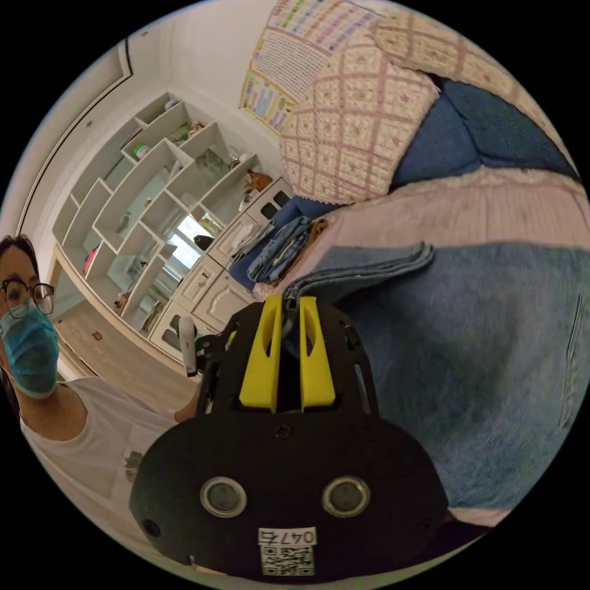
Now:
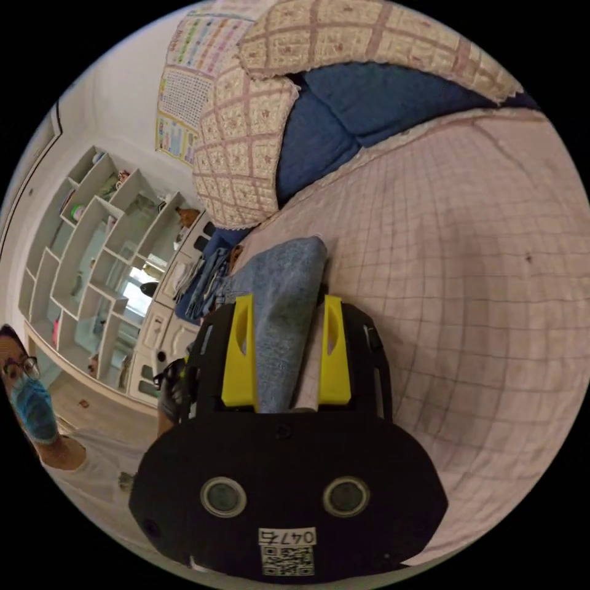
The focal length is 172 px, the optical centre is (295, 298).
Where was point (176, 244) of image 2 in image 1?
[242, 205]
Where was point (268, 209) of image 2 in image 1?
[375, 191]
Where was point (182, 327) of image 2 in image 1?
[228, 288]
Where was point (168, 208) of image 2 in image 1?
[241, 168]
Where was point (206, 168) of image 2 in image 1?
[308, 132]
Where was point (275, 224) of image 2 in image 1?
[385, 208]
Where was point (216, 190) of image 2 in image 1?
[312, 157]
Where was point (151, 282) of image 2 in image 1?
[206, 236]
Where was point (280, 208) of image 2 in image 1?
[389, 193]
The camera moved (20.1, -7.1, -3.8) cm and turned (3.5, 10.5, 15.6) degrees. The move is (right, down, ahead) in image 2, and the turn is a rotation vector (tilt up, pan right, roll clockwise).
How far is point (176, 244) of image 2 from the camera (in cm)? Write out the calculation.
Same point in image 1: (242, 205)
Lens distortion: too large to triangulate
Depth ≈ 138.0 cm
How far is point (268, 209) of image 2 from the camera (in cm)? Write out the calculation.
Same point in image 1: (375, 191)
Lens distortion: too large to triangulate
Depth ≈ 66.8 cm
